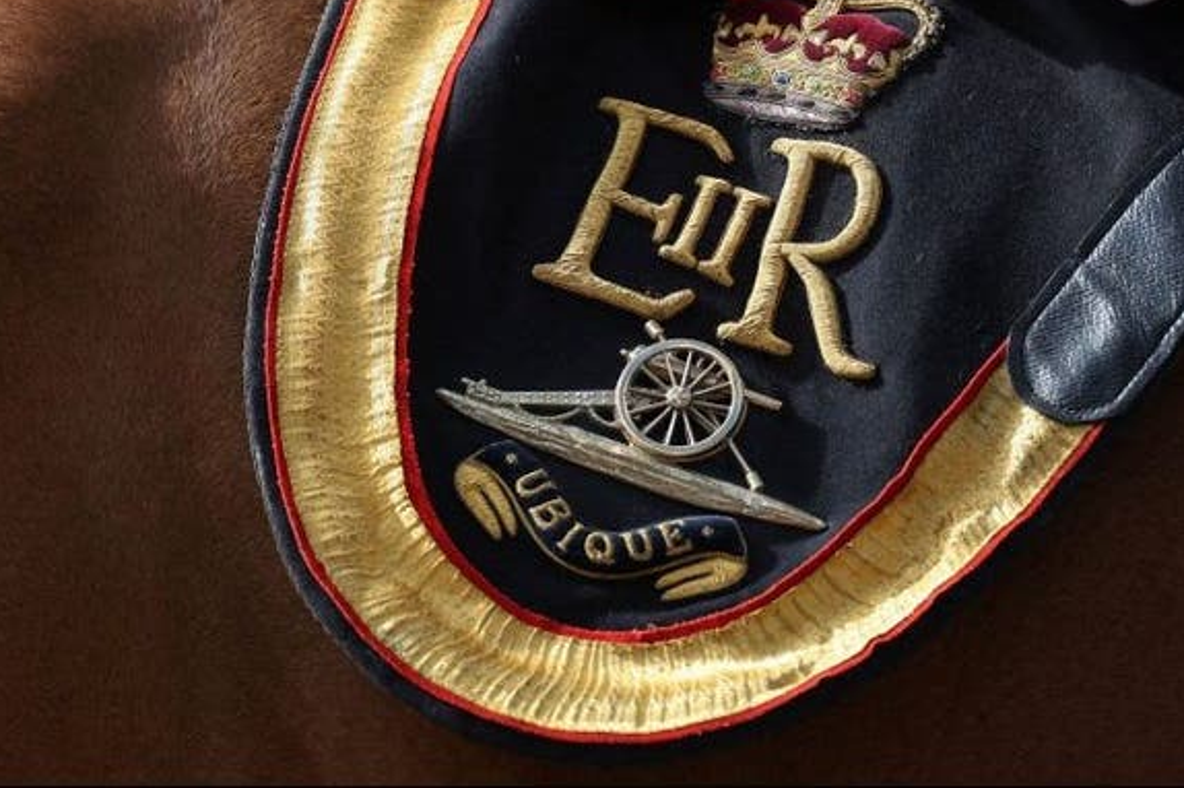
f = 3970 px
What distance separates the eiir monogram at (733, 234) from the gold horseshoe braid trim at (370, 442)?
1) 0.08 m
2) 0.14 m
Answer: 2) 0.14 m
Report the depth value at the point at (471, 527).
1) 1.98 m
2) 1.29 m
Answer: 2) 1.29 m
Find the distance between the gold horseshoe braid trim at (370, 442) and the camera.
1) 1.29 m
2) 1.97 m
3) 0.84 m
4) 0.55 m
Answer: 1) 1.29 m
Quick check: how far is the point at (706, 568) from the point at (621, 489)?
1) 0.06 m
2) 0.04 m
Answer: 2) 0.04 m
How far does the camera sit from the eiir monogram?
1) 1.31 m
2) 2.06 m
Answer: 1) 1.31 m
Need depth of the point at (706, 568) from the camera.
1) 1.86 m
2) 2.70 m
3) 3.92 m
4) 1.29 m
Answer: 4) 1.29 m
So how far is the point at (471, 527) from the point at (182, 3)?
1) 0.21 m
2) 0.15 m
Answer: 1) 0.21 m
